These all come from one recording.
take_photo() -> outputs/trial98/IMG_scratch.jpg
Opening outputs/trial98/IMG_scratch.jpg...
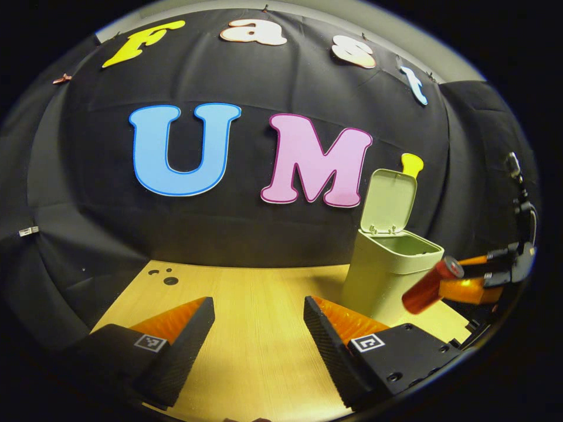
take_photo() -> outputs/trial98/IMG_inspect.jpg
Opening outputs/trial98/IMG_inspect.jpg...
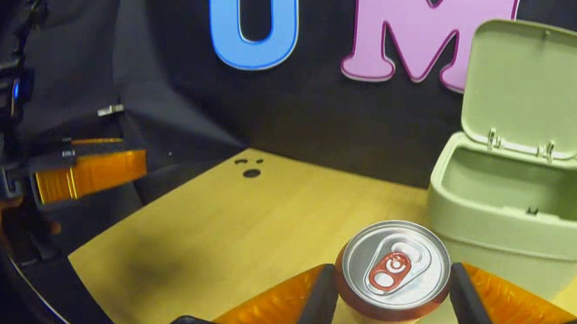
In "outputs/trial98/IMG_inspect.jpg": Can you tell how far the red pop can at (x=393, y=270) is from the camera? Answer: 11.2 centimetres.
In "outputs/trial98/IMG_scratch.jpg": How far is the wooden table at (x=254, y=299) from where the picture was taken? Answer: Estimated at 48.3 centimetres.
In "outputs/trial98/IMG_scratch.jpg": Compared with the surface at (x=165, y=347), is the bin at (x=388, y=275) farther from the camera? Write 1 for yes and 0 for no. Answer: 1
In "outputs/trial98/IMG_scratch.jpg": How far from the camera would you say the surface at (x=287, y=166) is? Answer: Looks like 52.5 centimetres.
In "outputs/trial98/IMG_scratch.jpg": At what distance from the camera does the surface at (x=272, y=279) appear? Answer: It's 60.0 centimetres away.
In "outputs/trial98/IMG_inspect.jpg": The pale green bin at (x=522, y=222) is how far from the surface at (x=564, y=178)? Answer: The distance is about 21.1 centimetres.
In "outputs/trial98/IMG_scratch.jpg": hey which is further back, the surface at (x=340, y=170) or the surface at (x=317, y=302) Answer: The surface at (x=340, y=170) is further away.
